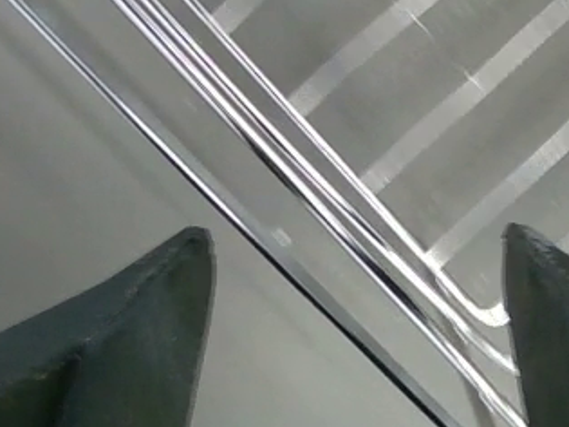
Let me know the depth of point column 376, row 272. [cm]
23
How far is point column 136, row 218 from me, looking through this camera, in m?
0.22
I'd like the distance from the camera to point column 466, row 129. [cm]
22
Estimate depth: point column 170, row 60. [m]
0.21
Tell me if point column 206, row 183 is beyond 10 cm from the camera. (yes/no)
Yes
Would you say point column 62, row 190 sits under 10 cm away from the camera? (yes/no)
No
